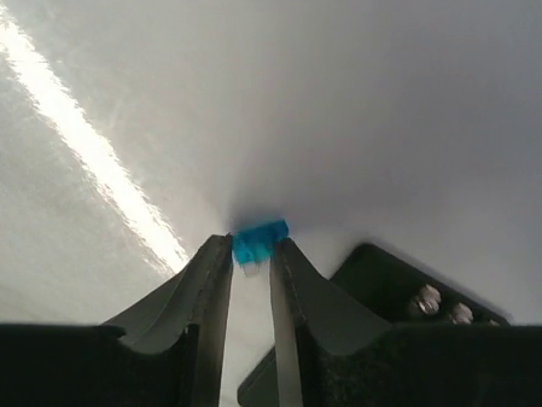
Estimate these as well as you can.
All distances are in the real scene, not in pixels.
* **point (489, 15) → point (207, 146) length:** 0.086m
* **viewer distance to point (301, 104):** 0.136m
* **depth difference (point (98, 317) farther than point (525, 46)):** 0.040m
* **point (15, 103) camera distance:** 0.133m
* **point (207, 146) distance from viewpoint:** 0.141m
